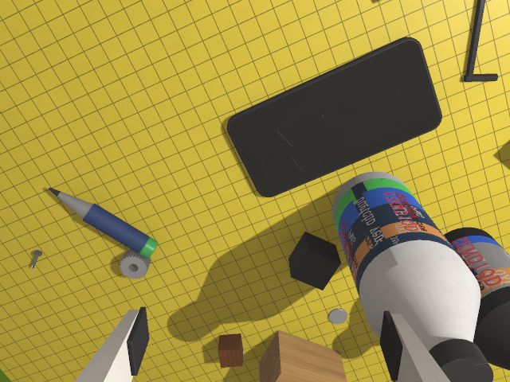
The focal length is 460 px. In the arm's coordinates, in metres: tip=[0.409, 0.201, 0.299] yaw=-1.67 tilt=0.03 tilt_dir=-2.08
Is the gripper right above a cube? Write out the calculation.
Cube: at (314, 261)
Spot straight below the gripper: (258, 115)
Error right in the image ≈ 0.048 m
Error up in the image ≈ -0.120 m
Image right, in the arm's axes = (cos(yaw), sin(yaw)) = (cos(-1.67), sin(-1.67)) = (-0.099, -0.995)
Image up, in the arm's axes = (-sin(yaw), cos(yaw)) = (0.995, -0.099)
Move = error right · image right + error up · image up = 0.048 · (-0.099, -0.995) + (-0.120) · (0.995, -0.099) = (-0.124, -0.036) m
Goal = tip + move = (0.409, 0.201) + (-0.124, -0.036) = (0.285, 0.165) m
Distance to move = √((-0.124)² + (-0.036)²) = 0.129 m
Lined up (within 0.02 m)? 0.129 ≥ 0.02, so no
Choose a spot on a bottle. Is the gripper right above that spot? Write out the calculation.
Bottle: at (409, 271)
Spot straight below the gripper: (258, 115)
Error right in the image ≈ 0.086 m
Error up in the image ≈ -0.058 m
Image right, in the arm's axes = (cos(yaw), sin(yaw)) = (cos(-1.67), sin(-1.67)) = (-0.099, -0.995)
Image up, in the arm's axes = (-sin(yaw), cos(yaw)) = (0.995, -0.099)
Move = error right · image right + error up · image up = 0.086 · (-0.099, -0.995) + (-0.058) · (0.995, -0.099) = (-0.066, -0.080) m
Goal = tip + move = (0.409, 0.201) + (-0.066, -0.080) = (0.343, 0.121) m
Distance to move = √((-0.066)² + (-0.080)²) = 0.104 m
Lined up (within 0.02 m)? 0.104 ≥ 0.02, so no
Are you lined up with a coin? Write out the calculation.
Coin: at (338, 316)
Spot straight below the gripper: (258, 115)
Error right in the image ≈ 0.080 m
Error up in the image ≈ -0.203 m
Image right, in the arm's axes = (cos(yaw), sin(yaw)) = (cos(-1.67), sin(-1.67)) = (-0.099, -0.995)
Image up, in the arm's axes = (-sin(yaw), cos(yaw)) = (0.995, -0.099)
Move = error right · image right + error up · image up = 0.080 · (-0.099, -0.995) + (-0.203) · (0.995, -0.099) = (-0.210, -0.060) m
Goal = tip + move = (0.409, 0.201) + (-0.210, -0.060) = (0.199, 0.141) m
Distance to move = √((-0.210)² + (-0.060)²) = 0.218 m
Lined up (within 0.02 m)? 0.218 ≥ 0.02, so no
